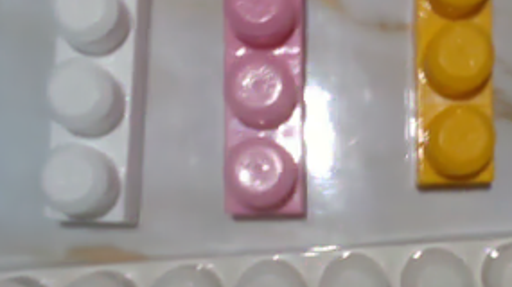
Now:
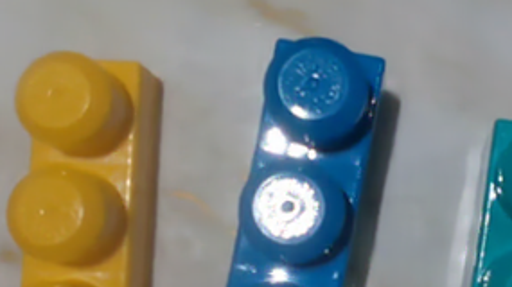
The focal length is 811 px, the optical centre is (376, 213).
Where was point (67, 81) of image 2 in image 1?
out of view
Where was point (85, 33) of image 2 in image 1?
out of view
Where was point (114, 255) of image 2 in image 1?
[482, 11]
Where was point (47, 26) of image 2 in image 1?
out of view
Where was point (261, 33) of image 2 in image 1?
out of view
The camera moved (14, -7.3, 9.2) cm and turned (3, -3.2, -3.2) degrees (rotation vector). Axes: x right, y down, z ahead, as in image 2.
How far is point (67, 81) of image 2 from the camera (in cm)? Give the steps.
Match in image 1: out of view, so can't triangulate
Depth ≈ 22.1 cm
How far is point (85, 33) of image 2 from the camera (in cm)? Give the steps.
Match in image 1: out of view, so can't triangulate
Depth ≈ 26.2 cm
